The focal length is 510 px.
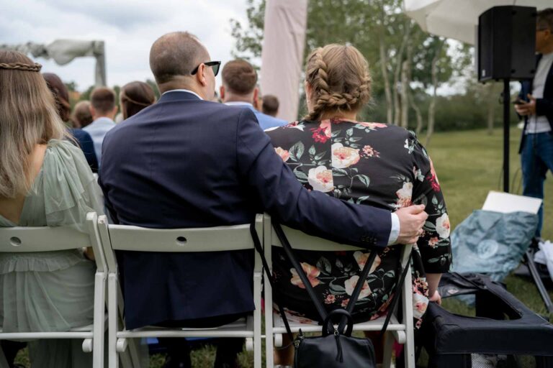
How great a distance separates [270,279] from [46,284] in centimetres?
89

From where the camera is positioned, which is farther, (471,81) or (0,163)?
(471,81)

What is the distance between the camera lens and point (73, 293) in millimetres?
2020

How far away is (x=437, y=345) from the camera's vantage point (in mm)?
1929

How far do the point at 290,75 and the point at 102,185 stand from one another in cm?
343

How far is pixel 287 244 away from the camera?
5.98 feet

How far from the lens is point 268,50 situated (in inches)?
201

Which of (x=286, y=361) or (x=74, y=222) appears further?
(x=286, y=361)

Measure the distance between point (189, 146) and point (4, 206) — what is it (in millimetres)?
788

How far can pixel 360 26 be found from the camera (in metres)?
17.9

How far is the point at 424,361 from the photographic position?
7.27 ft

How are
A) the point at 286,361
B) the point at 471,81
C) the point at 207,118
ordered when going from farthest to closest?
the point at 471,81 > the point at 286,361 > the point at 207,118

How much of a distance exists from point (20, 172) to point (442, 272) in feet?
5.57

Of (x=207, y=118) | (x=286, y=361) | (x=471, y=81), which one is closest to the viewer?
(x=207, y=118)

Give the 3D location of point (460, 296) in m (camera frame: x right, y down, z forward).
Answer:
(1.28, 0.78, 3.52)

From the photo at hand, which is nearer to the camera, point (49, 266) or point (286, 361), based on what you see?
point (49, 266)

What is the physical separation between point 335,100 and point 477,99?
40.8 m

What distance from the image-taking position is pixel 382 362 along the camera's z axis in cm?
231

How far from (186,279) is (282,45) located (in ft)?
11.9

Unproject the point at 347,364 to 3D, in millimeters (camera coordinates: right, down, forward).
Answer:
(229, 581, 1629)

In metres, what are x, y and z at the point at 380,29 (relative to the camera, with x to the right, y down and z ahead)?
(3.39, -5.04, 16.48)

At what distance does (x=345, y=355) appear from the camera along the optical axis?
1.64 meters

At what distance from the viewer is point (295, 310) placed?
6.51 ft
